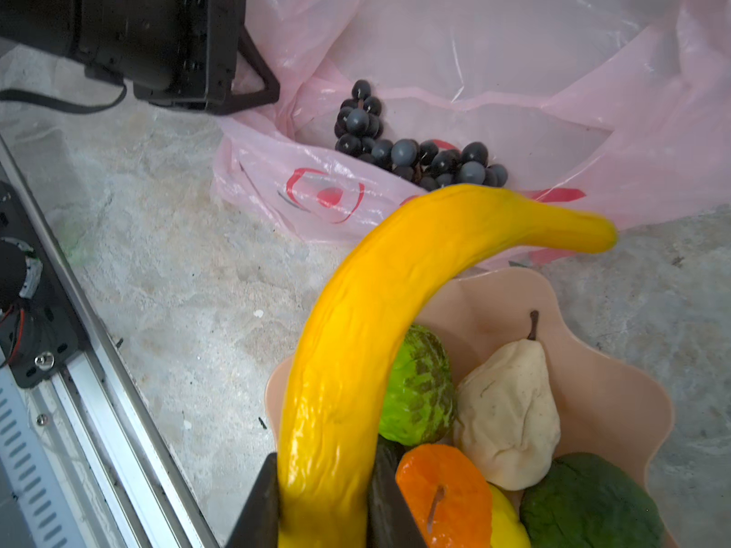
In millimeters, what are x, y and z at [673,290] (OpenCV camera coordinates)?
(244, 14, 282)

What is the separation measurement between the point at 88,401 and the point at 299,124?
324 millimetres

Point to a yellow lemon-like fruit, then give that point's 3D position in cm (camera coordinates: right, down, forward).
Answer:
[507, 526], at (8.4, 14.2, 18.8)

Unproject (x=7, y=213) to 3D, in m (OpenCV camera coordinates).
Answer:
(-0.372, -0.060, 0.277)

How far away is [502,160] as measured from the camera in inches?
12.10

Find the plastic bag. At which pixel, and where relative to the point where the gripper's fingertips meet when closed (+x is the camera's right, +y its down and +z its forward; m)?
(521, 95), offset (0.156, -0.212, 0.232)

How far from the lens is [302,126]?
0.315 meters

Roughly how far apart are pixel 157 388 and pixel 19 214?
0.232 metres

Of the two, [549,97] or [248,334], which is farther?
[549,97]

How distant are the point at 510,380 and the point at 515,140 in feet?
0.697

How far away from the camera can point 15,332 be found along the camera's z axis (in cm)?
24.3

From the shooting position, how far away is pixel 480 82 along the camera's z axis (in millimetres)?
325

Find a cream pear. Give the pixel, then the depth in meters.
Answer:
(507,417), 0.196 meters

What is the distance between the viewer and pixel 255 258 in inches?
11.16

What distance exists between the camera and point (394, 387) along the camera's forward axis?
0.598 feet

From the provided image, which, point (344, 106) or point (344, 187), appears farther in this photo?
point (344, 106)

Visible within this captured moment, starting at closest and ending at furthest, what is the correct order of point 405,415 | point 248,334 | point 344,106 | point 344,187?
point 405,415 < point 344,187 < point 248,334 < point 344,106

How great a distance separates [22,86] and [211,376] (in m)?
0.398

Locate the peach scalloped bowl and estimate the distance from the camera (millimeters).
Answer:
(644, 394), 202 millimeters

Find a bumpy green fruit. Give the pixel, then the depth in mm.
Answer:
[419,384], 183 mm

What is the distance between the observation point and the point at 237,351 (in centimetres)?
26.5

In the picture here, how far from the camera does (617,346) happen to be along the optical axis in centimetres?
27.2

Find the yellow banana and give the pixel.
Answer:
(383, 304)
